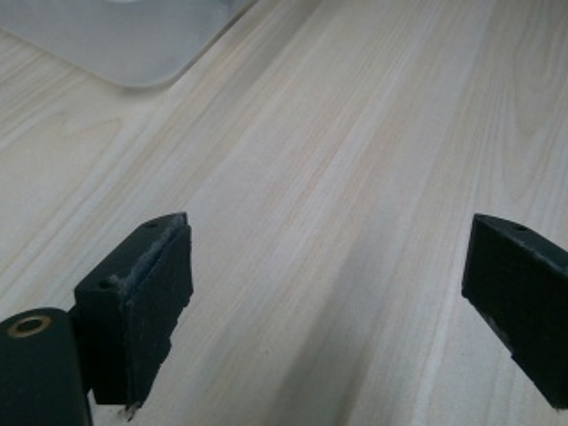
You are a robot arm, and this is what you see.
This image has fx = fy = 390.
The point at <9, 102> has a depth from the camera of 0.166 m.
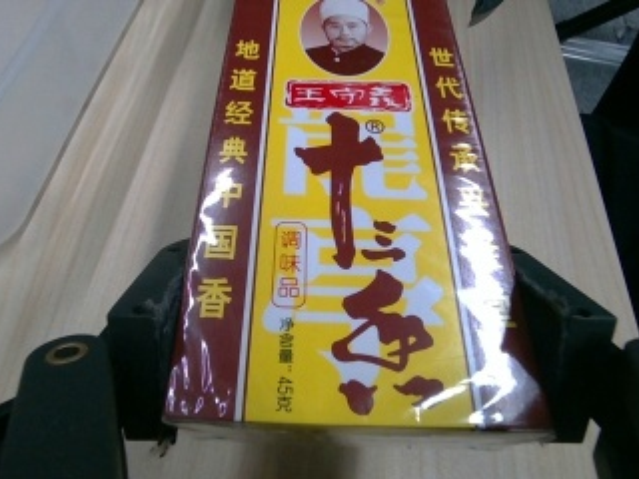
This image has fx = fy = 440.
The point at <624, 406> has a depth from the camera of 0.065 m.
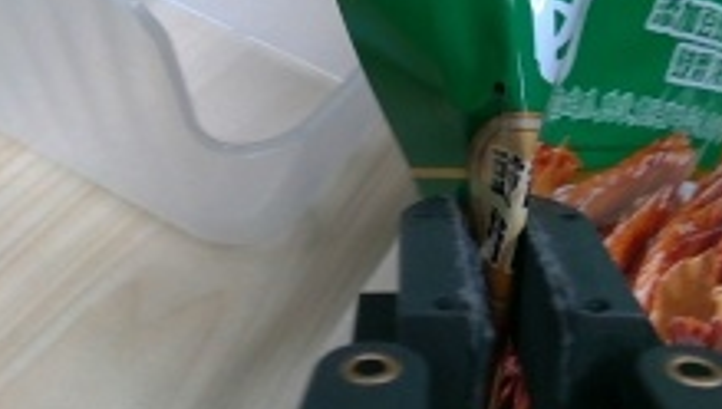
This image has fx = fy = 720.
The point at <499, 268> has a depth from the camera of 0.101 m.
